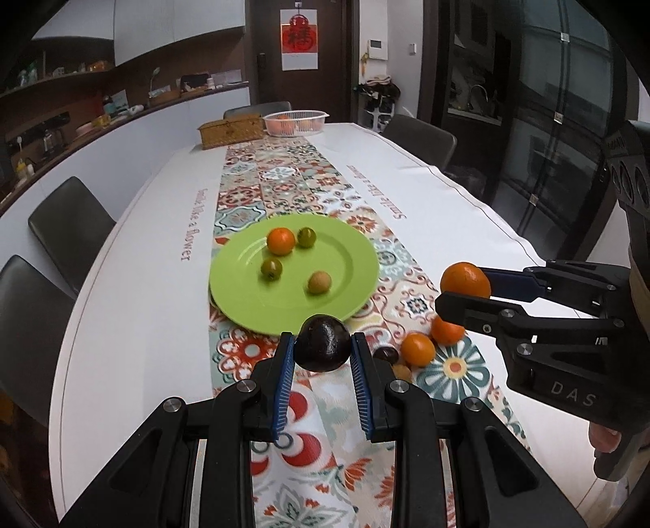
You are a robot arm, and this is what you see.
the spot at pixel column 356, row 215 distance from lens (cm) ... 43.1
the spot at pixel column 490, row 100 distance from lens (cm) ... 188.7
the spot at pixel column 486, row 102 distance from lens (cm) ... 191.5
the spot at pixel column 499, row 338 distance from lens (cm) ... 9.3
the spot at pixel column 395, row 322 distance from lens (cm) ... 27.5
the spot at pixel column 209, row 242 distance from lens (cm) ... 38.8
